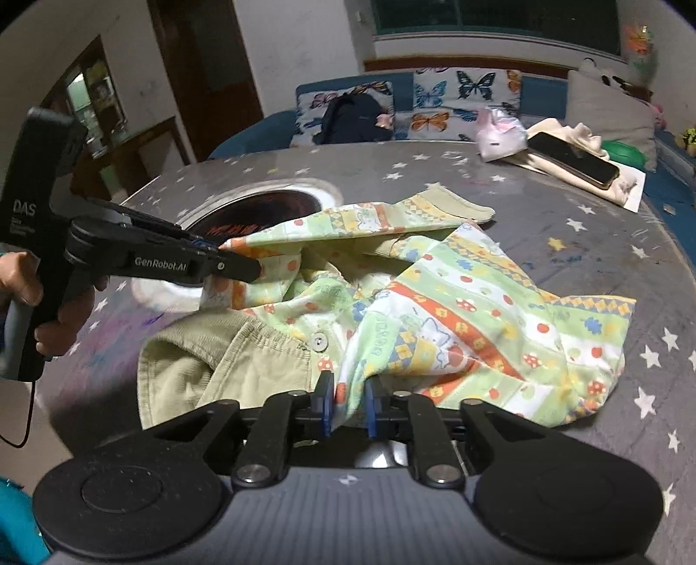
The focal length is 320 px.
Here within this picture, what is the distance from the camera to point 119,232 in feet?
0.472

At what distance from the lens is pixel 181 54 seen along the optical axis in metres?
1.940

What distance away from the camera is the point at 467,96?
1411 millimetres

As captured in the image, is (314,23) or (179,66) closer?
(314,23)

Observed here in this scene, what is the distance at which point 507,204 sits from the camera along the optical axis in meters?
0.358

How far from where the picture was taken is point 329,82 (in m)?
1.722

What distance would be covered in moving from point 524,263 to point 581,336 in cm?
11.0

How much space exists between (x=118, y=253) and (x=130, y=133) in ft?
11.297

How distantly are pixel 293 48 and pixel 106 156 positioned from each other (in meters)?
1.746

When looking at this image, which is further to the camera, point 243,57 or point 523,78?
point 243,57

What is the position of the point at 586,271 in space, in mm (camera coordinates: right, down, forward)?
(233, -29, 252)

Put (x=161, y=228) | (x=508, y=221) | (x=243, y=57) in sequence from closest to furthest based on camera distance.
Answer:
(x=161, y=228) < (x=508, y=221) < (x=243, y=57)

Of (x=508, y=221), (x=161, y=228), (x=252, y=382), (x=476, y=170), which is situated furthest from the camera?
(x=476, y=170)

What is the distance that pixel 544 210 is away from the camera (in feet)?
1.109

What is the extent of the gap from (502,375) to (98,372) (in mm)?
374

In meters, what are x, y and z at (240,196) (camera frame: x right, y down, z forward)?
(-0.187, -0.182, 0.525)

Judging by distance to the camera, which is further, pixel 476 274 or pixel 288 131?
pixel 288 131

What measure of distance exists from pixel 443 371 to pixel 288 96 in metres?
2.398

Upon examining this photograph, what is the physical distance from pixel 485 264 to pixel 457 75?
173.8cm

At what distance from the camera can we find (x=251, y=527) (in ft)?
0.134

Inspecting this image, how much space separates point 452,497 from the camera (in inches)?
1.90

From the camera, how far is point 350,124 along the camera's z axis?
1405 mm

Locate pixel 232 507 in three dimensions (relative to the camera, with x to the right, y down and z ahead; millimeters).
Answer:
(-20, 36, 45)
